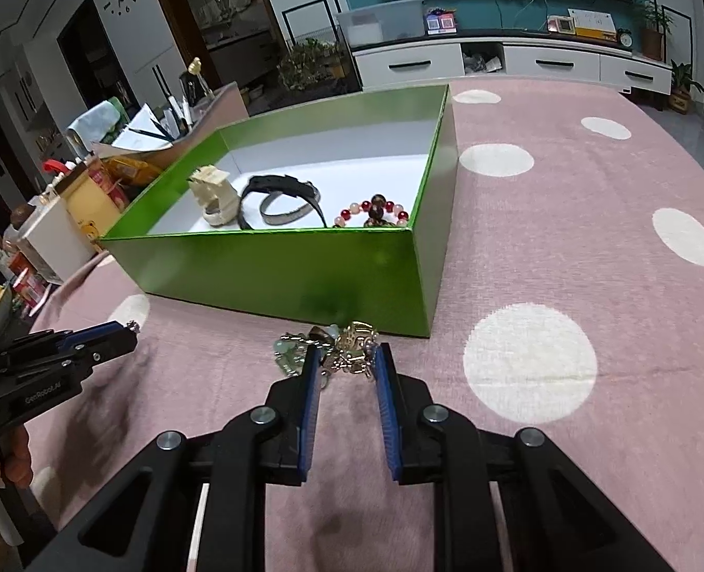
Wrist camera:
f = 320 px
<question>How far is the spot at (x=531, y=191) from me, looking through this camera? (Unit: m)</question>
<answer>0.220 m.</answer>
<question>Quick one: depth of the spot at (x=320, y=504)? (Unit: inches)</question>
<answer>4.7 in.</answer>
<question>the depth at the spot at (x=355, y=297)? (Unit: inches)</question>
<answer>6.1 in.</answer>
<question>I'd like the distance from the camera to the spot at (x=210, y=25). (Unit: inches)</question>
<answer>104.0 in.</answer>
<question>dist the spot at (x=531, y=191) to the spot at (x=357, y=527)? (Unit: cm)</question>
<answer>25.4 cm.</answer>
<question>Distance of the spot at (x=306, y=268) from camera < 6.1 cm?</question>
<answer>No.</answer>
